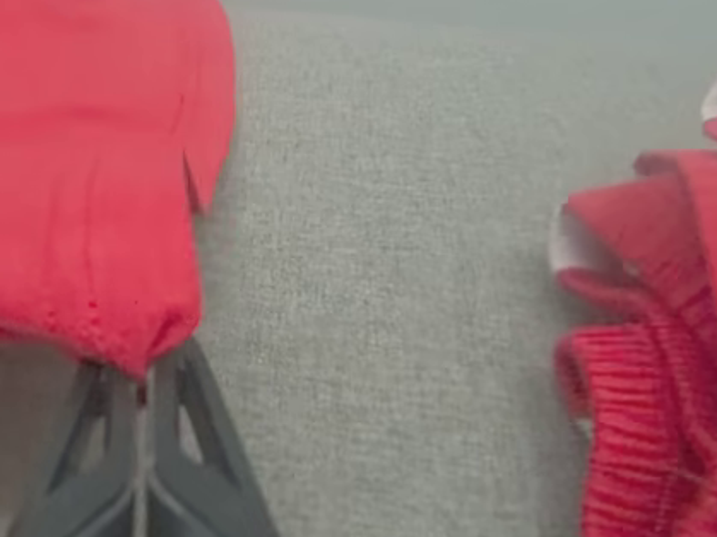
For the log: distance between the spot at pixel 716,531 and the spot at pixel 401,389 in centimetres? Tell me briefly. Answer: Roughly 6.3 centimeters.
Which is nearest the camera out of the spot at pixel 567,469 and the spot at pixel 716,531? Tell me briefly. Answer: The spot at pixel 716,531 is closest.
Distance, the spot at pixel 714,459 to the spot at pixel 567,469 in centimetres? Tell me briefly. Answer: I get 3.4 centimeters.
